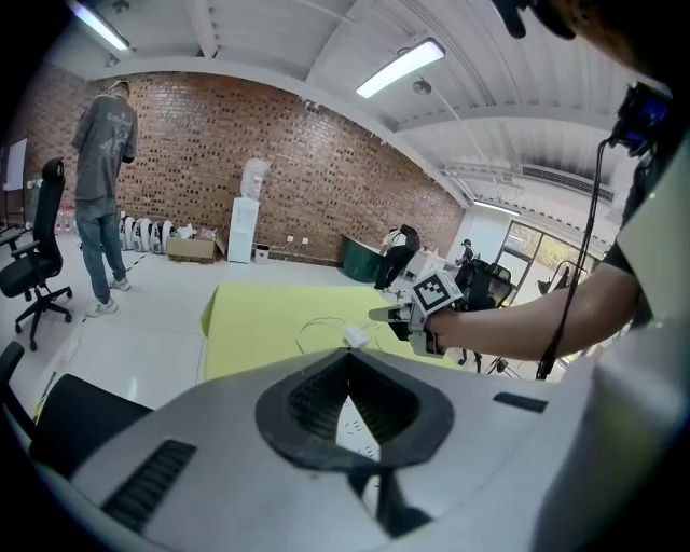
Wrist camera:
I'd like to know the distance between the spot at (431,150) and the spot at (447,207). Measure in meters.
1.713 meters.
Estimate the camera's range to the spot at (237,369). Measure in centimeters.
23.1 centimeters.
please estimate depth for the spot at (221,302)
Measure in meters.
0.354 meters.
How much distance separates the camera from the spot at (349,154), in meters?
2.250 meters.
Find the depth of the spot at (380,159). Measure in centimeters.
248.5 centimeters.
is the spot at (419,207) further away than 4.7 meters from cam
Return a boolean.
False
